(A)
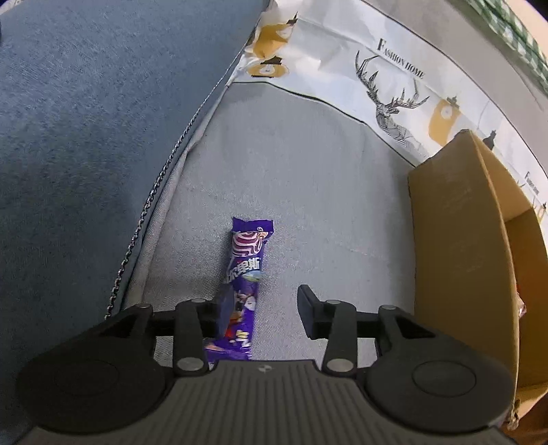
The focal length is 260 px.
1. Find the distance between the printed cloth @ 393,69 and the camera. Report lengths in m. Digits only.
0.38
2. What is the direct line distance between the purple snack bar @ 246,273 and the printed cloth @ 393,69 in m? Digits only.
0.49
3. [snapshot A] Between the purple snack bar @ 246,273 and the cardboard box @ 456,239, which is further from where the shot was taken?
cardboard box
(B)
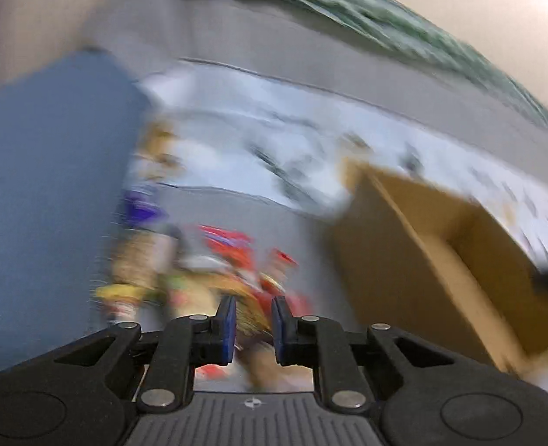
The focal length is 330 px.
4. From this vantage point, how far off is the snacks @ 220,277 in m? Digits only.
0.32
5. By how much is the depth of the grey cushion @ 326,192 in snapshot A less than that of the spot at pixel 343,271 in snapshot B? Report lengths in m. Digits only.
0.17
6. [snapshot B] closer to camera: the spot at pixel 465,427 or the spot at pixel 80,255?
spot at pixel 465,427
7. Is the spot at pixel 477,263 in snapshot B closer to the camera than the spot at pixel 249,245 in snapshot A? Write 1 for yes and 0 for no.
0
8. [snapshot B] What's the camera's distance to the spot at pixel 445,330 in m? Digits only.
0.25
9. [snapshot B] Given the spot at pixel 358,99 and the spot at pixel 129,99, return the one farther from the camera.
spot at pixel 358,99
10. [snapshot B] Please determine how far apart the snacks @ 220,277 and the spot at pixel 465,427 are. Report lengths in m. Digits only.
0.28
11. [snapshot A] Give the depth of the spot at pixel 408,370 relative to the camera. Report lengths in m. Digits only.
0.05
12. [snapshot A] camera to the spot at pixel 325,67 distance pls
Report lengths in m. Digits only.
0.40
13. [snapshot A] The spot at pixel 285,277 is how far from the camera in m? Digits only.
0.22
